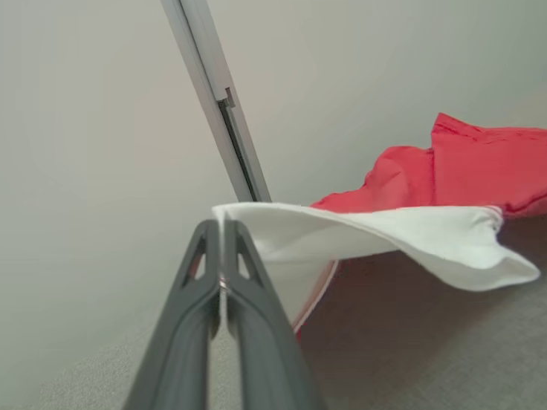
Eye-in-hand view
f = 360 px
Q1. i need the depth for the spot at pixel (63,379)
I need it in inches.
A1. roughly 12.4 inches

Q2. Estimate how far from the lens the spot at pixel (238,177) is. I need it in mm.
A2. roughly 672 millimeters

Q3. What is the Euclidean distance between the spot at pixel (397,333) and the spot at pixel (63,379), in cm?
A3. roughly 29.5 centimeters

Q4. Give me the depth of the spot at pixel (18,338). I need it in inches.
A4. roughly 21.7 inches

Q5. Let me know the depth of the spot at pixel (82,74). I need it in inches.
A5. roughly 19.7 inches

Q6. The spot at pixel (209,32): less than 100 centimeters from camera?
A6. yes

